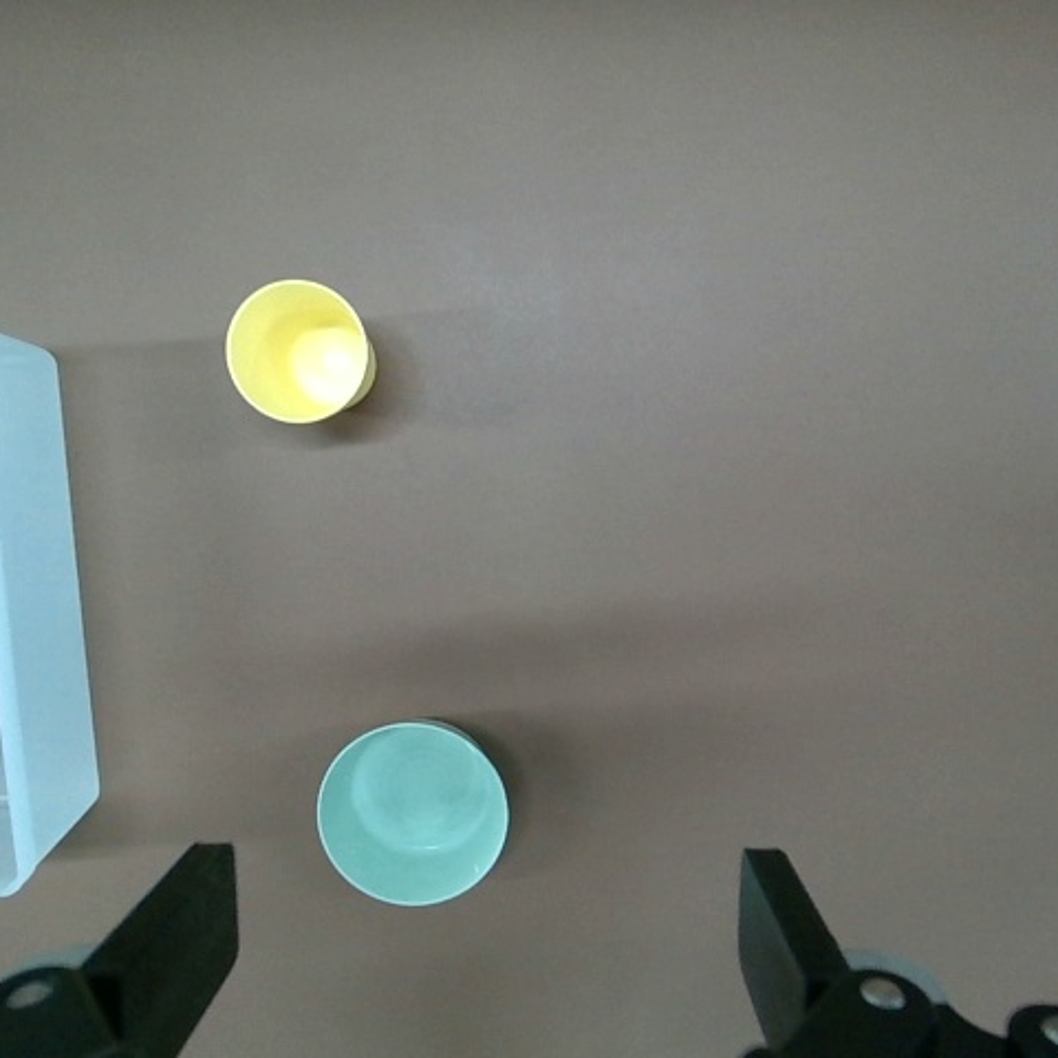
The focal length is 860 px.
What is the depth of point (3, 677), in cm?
46.3
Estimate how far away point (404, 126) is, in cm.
52.4
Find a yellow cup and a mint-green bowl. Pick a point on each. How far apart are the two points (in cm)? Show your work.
Yellow cup: pixel (303, 364), depth ≈ 53.9 cm
Mint-green bowl: pixel (415, 816), depth ≈ 57.9 cm
Gap in the image plane ≈ 30.6 cm
Depth gap = 57.9 - 53.9 = 4.0 cm
Total distance = √(gap in the image plane² + depth gap²) = √(30.6² + 4.0²) = 30.9 cm
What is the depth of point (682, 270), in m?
0.537
